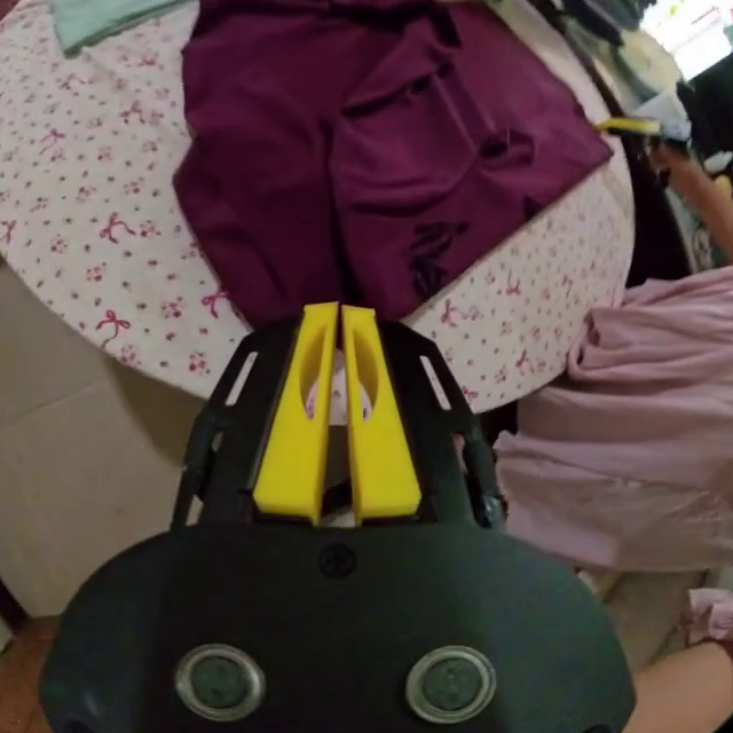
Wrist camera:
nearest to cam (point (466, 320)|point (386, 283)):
Point (386, 283)
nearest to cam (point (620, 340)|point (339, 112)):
Point (339, 112)
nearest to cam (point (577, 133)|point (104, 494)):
Point (577, 133)
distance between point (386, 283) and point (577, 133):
482 mm
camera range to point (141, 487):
808 mm
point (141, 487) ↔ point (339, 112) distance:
1067 mm
